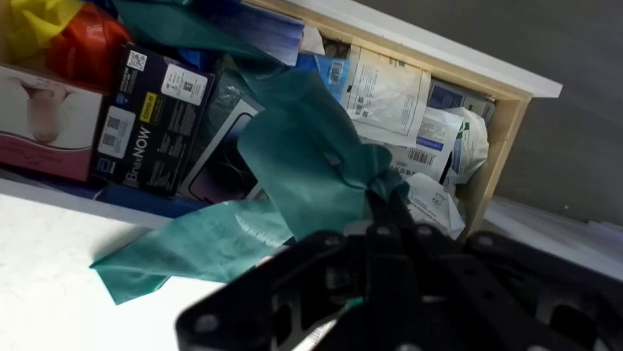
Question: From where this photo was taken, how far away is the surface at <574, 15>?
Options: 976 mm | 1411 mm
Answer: 1411 mm

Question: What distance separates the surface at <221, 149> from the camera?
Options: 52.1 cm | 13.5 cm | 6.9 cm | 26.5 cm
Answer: 52.1 cm

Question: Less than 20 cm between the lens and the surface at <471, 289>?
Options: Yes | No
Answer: Yes

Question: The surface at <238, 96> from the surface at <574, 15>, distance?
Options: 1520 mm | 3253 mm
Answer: 1520 mm

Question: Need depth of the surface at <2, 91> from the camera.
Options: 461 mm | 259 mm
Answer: 461 mm

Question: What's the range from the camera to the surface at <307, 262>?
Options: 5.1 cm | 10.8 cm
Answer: 10.8 cm

